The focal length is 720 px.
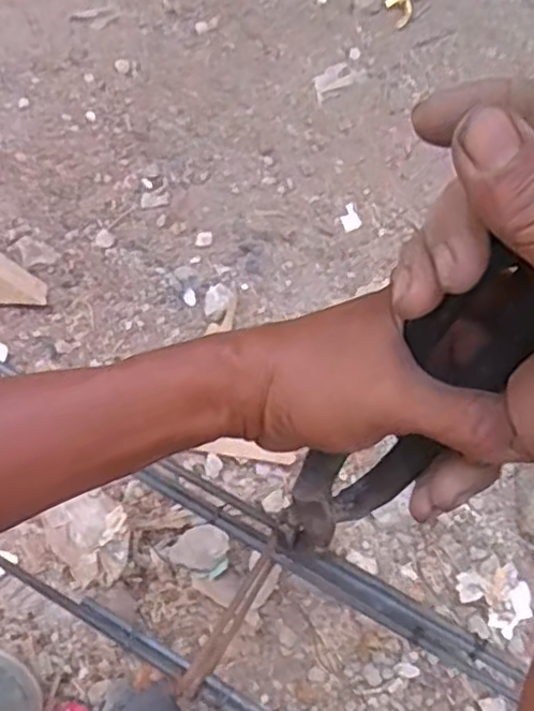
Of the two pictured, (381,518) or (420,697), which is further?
(381,518)

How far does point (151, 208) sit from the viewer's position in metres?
0.68

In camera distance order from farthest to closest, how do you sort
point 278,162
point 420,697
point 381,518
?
point 278,162
point 381,518
point 420,697

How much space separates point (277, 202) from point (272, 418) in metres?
0.43

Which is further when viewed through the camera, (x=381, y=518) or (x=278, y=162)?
(x=278, y=162)

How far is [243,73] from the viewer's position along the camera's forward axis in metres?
0.75

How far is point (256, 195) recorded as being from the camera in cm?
69.5

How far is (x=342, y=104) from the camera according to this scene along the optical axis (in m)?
0.74

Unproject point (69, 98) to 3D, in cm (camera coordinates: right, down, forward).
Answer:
(-19.2, -24.2, 72.5)

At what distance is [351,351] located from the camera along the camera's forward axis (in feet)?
0.91

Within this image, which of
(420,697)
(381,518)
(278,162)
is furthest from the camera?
(278,162)

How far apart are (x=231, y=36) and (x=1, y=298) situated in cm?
35.5

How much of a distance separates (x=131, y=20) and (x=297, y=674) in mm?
634

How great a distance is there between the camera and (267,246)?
670mm

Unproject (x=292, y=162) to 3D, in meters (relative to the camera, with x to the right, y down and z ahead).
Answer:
(0.022, -0.177, 0.717)

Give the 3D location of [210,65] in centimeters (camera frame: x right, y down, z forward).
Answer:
(-5.7, -27.7, 75.0)

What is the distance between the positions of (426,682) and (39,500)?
36.0 centimetres

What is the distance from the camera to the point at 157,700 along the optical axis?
0.49 m

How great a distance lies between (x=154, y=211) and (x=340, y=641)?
1.341 ft

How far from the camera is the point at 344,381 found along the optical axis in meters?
0.27

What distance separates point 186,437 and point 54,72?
0.56 meters

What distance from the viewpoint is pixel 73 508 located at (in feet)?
1.79
